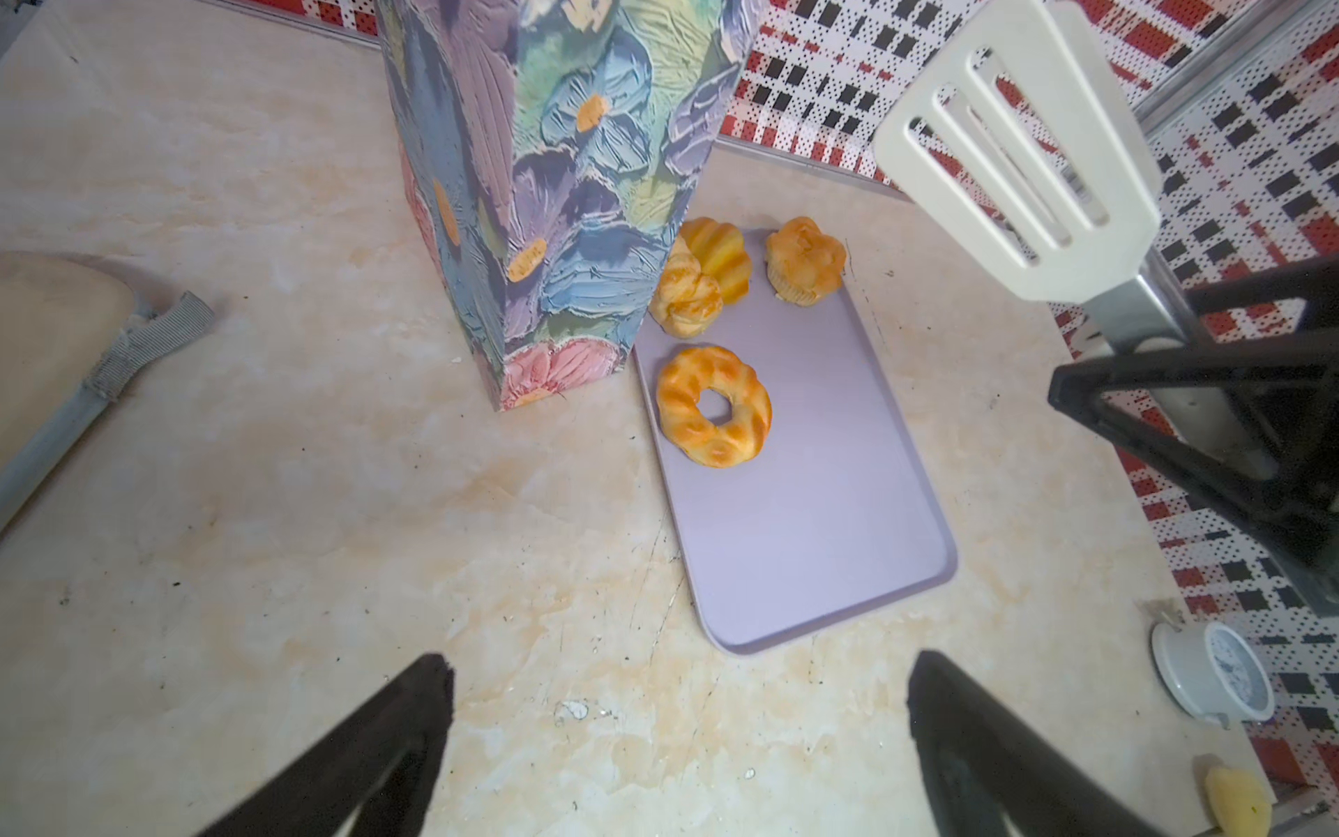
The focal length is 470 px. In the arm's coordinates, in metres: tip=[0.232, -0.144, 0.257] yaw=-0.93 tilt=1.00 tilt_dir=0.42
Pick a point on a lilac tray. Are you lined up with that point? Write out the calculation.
Lilac tray: pixel (816, 533)
Where the gripper would land if lowered straight down: (550, 689)
Offset right in the image: about 0.211 m
Offset up in the image: about 0.110 m
Image right, in the arm's axes = (cos(yaw), sin(yaw)) = (cos(-0.93), sin(-0.93)) = (0.598, -0.802)
Image up, in the arm's axes = (-sin(yaw), cos(yaw)) = (0.802, 0.598)
Move = offset right * image right + offset up * image up = 0.211 * (0.598, -0.802) + 0.110 * (0.802, 0.598) = (0.214, -0.103) m
Target = tip + move = (0.232, -0.144) + (0.214, -0.103) = (0.446, -0.247) m
Length of the move = sqrt(0.214^2 + (-0.103)^2) = 0.237 m
Lined up (within 0.02 m)? 0.237 >= 0.02, so no
